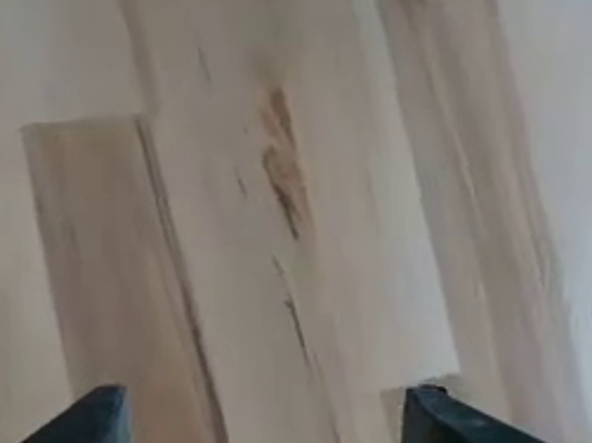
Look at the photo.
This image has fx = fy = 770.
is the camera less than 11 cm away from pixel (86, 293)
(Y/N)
N
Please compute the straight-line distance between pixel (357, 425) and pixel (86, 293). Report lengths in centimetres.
9.6 cm
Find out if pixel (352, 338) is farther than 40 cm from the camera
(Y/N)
N
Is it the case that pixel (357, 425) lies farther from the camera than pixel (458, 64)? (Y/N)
N
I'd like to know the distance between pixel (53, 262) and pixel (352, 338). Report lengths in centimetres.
9.9 cm
